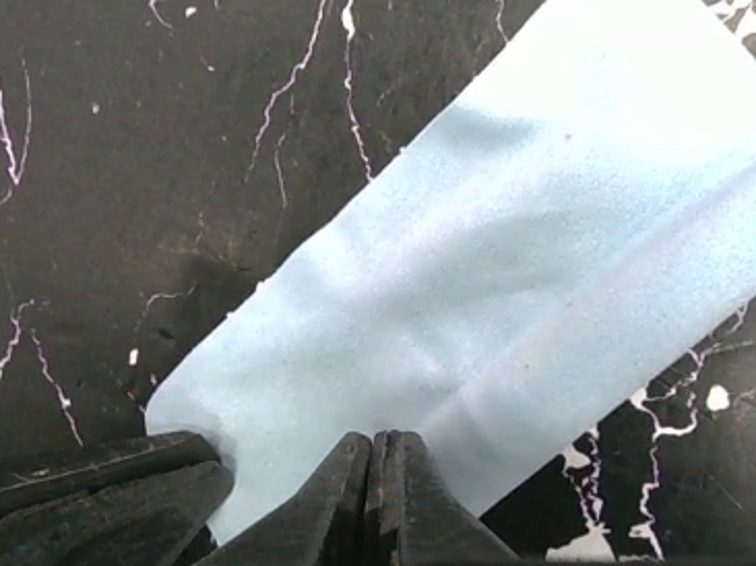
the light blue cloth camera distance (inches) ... 6
